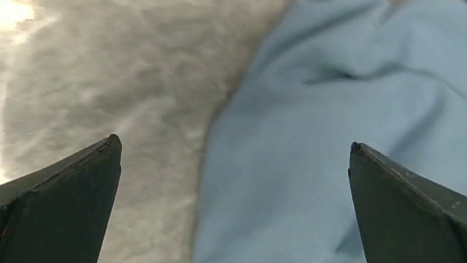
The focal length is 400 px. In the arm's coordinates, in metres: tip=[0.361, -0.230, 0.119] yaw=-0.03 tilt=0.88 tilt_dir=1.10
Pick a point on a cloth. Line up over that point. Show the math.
Cloth: at (431, 80)
Going straight down, the gripper lands at: (165, 113)
Gap right in the image ≈ 0.167 m
Gap up in the image ≈ 0.021 m
Image right, in the arm's axes = (cos(yaw), sin(yaw)) = (cos(-0.03), sin(-0.03)) = (1.000, -0.030)
Image up, in the arm's axes = (-sin(yaw), cos(yaw)) = (0.030, 1.000)
Move = gap right × image right + gap up × image up = 0.167 × (1.000, -0.030) + 0.021 × (0.030, 1.000) = (0.168, 0.016) m
New position = tip + move = (0.361, -0.230) + (0.168, 0.016) = (0.529, -0.214) m
Length of the move = √(0.168² + 0.016²) = 0.169 m
Already lined up (within 0.02 m)? 0.169 ≥ 0.02, so no
